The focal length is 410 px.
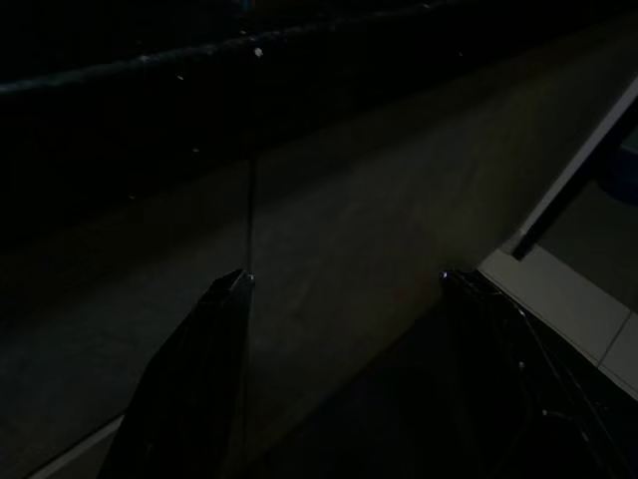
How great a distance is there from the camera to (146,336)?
23.6 centimetres

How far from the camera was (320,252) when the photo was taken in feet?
1.071

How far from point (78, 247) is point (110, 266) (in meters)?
0.021

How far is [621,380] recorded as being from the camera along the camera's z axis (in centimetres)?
97.2

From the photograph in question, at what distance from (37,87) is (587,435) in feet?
0.451

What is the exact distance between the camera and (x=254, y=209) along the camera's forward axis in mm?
228

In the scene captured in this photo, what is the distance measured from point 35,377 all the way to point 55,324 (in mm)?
38

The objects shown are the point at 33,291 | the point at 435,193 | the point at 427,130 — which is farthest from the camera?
the point at 435,193

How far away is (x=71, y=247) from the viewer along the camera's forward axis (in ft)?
0.525

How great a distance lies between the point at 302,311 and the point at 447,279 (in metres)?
0.290

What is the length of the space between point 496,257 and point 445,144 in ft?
2.982

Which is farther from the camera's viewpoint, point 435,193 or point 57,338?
point 435,193

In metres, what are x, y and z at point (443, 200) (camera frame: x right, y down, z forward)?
(0.139, -0.035, 0.462)

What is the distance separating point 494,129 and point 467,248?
382 mm

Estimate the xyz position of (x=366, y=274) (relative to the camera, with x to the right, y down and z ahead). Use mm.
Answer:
(50, 48, 445)

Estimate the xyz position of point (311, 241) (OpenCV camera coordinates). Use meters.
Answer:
(-0.007, 0.008, 0.302)

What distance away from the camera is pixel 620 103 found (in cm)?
88.3

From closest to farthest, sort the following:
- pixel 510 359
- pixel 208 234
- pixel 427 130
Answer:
pixel 510 359 < pixel 208 234 < pixel 427 130

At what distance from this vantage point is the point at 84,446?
272 millimetres

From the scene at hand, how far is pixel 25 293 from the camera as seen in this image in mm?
160

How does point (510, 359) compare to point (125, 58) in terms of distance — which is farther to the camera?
point (125, 58)

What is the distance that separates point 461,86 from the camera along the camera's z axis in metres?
0.308

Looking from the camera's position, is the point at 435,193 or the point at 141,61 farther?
the point at 435,193
